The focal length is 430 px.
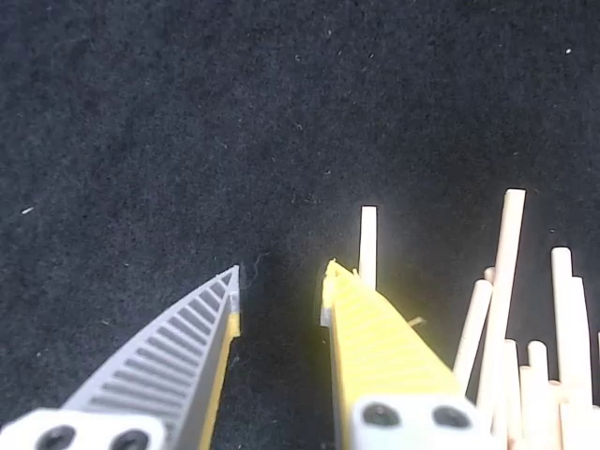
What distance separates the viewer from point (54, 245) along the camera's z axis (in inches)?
5.07

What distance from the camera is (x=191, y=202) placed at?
13.3 cm

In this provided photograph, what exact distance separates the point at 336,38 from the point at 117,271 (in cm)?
10.0

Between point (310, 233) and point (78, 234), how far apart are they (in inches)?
2.81

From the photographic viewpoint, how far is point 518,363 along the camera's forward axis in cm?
15.0

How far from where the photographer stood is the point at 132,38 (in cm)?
12.8

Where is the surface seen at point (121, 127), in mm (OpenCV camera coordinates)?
(-51, -28, 129)

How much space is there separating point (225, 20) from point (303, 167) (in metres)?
0.051

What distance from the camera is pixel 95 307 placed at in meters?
0.132

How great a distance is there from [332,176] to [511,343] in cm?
8.6

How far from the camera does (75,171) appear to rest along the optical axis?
0.128 meters

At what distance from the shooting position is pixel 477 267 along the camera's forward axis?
0.147 meters

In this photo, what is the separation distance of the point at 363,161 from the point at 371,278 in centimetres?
3.9

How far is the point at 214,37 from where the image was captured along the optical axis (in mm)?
132

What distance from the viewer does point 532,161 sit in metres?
0.148

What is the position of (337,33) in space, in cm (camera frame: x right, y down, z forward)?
(1.5, -6.0, 13.7)

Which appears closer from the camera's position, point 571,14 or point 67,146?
point 67,146

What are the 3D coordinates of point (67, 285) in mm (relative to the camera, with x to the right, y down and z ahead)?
(-67, 20, 130)

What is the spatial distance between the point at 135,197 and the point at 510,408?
143 mm
